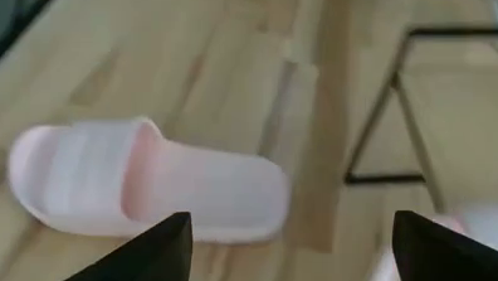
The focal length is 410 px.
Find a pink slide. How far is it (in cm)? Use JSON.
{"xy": [102, 177], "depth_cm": 32.0}
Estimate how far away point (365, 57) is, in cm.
50.0
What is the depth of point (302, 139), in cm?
42.6
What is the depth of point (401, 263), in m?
0.100
